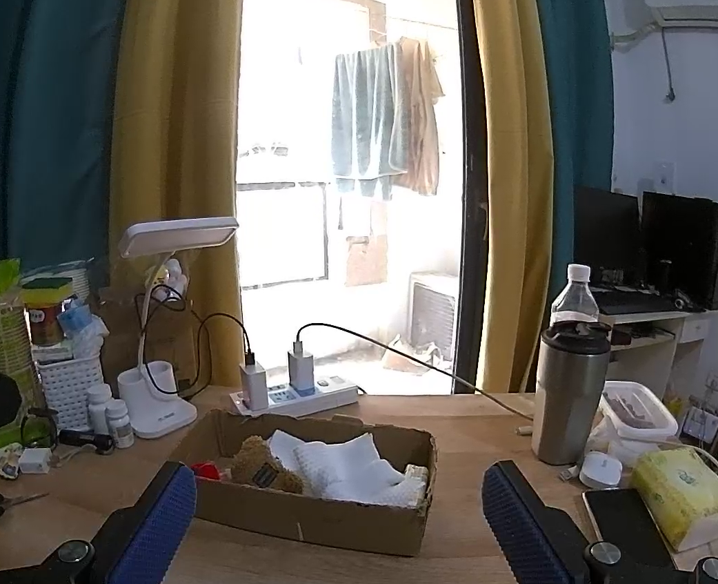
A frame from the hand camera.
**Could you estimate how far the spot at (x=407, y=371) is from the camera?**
roughly 2.39 meters

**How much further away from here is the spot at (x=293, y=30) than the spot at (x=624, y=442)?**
roughly 1.33 meters

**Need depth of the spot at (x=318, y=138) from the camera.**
roughly 1.96 meters

